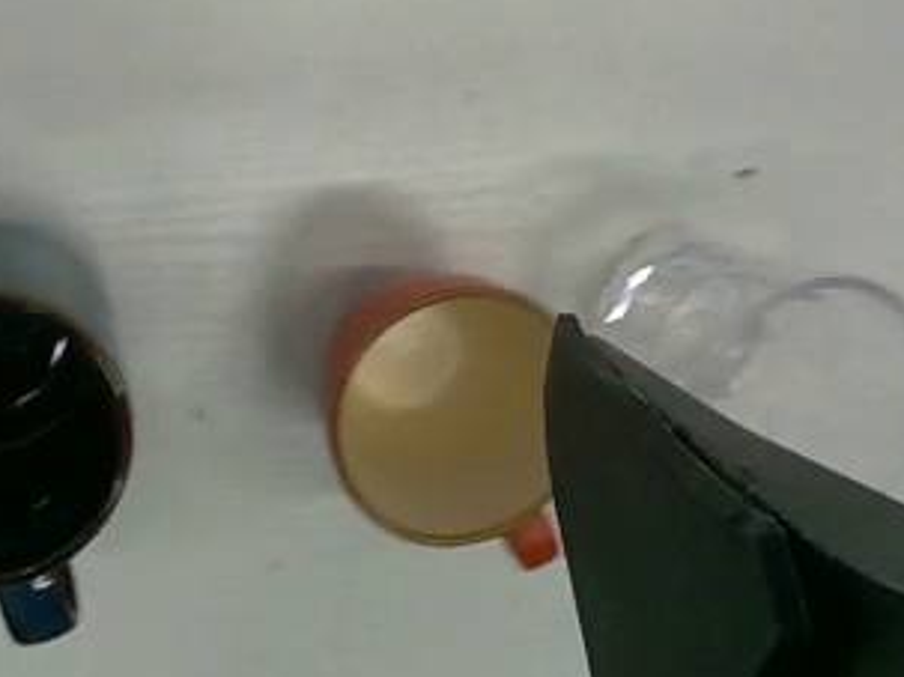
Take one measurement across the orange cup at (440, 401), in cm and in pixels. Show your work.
True size ~ 6.5 cm
Edge pixels: (440, 275), (440, 544)
Apparent size = 544 - 275 = 269 px
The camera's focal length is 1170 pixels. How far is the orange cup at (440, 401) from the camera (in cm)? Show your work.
Depth = focal length * true size / apparent size = 1170 * 6.5 / 269 = 28.3 cm
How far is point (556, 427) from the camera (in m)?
0.140
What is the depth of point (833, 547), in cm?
8.3
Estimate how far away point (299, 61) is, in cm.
30.6
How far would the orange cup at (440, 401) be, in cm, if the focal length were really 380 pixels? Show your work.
Depth = focal length * true size / apparent size = 380 * 6.5 / 269 = 9.2 cm
